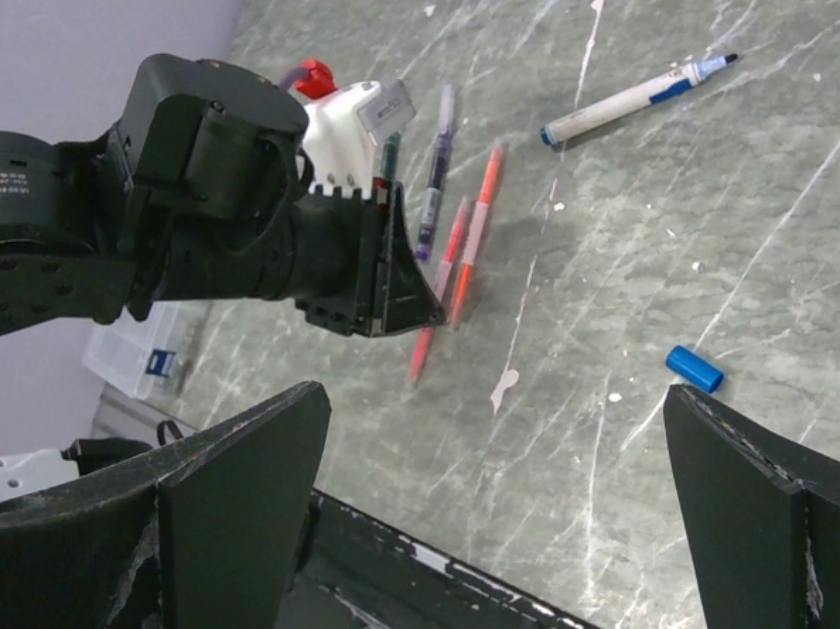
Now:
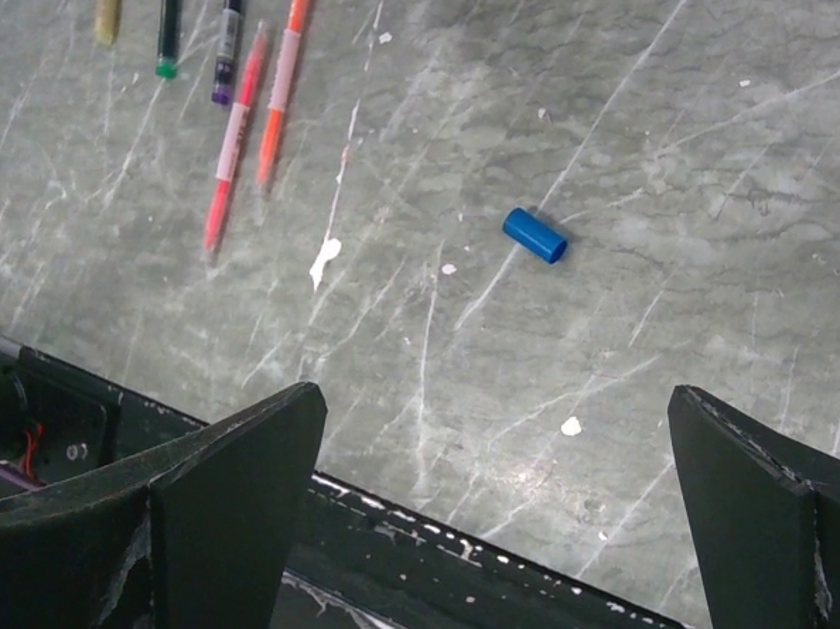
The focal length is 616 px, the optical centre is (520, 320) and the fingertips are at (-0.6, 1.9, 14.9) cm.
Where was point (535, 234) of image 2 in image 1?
[695, 367]
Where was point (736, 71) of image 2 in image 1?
out of view
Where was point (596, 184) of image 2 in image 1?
[747, 325]
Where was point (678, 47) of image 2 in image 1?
[816, 210]
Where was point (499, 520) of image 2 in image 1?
out of view
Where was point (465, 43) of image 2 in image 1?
[627, 209]
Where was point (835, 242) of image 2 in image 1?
out of view
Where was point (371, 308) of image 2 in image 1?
[544, 430]
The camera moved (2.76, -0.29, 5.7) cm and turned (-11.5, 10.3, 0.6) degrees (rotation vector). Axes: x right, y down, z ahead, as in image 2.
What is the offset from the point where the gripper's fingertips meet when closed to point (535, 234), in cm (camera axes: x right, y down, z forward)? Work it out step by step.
In image 1: (695, 367)
Lens distortion: small
Corrected for the turn = (695, 367) rotated by (11.5, -10.3, -0.6) degrees = (580, 242)
Disparity in x = 580 - 535 = 45 px
Pixels from centre = 580 - 520 = 60 px
Depth = (focal length * move right - pixels from centre * move ahead) / disparity = (616 * 2.76 - 60 * 5.7) / 45 = (1700.16 - 342) / 45 = 1358.16 / 45 = 30.2 cm
Right of the camera = (x - centre x) * depth / focal length = (535 - 520) * 30.2 / 616 = 0.7 cm
Down from the camera = (y - centre y) * depth / focal length = (234 - 320) * 30.2 / 616 = -4.2 cm
From the fingertips = (right, down, depth) - fingertips = (0.7, -4.2, 30.2) - (-0.6, 1.9, 14.9) = (1.3, -6.1, 15.3) cm
Between the fingers? no
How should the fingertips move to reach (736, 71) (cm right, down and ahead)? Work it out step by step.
In image 1: out of view, so can't triangulate
Estimated depth ≈ 28.3 cm
Right of the camera ≈ 10.0 cm
Down from the camera ≈ -11.6 cm
From the fingertips = (right, down, depth) - fingertips = (10.0, -11.6, 28.3) - (-0.6, 1.9, 14.9) = (10.6, -13.5, 13.4) cm
Between the fingers? no
